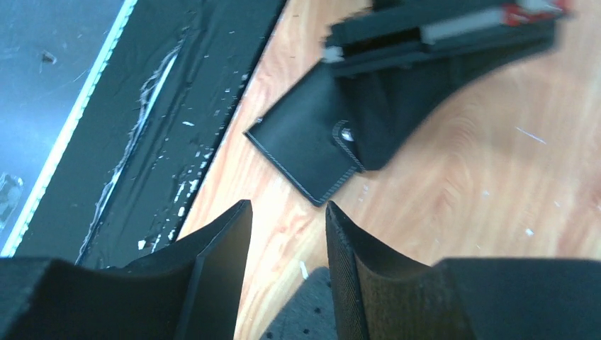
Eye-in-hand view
What is the distance between the camera and the dotted grey cloth at (303, 321)?
(A) 467 mm
(B) 213 mm

(B)

Where's the dotted grey cloth at (303, 321) relative to the claw, left or right?
(A) right
(B) left

(A)

